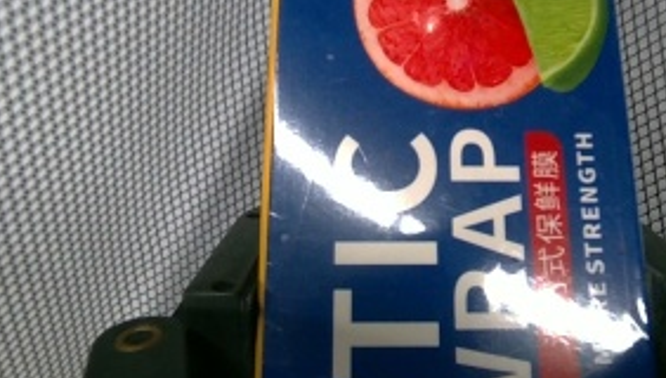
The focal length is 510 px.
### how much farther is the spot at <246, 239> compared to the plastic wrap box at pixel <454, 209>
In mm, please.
Close to 22 mm.

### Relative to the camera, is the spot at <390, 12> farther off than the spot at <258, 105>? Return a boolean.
false

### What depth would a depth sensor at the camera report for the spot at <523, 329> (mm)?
That's 59 mm.

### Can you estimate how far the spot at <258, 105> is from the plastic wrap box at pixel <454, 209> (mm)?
Around 140 mm, point to point.

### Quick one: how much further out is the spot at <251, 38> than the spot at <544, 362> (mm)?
The gap is 139 mm.

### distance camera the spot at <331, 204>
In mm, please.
That's 65 mm.

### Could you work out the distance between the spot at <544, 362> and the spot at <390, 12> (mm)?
It comes to 49 mm.

